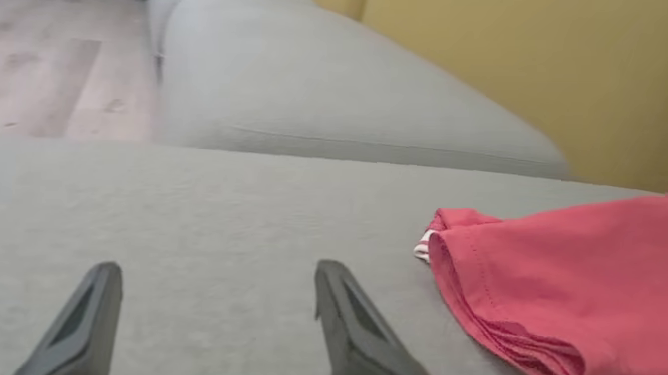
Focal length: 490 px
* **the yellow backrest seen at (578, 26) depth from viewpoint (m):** 0.882
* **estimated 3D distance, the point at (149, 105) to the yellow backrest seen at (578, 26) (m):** 1.128
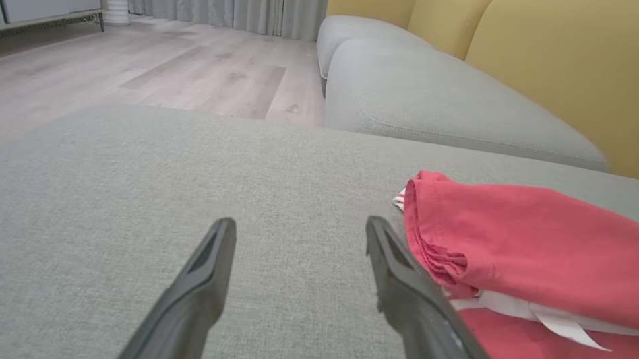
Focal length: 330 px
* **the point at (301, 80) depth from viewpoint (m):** 2.095
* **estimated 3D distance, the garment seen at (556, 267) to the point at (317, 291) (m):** 0.156
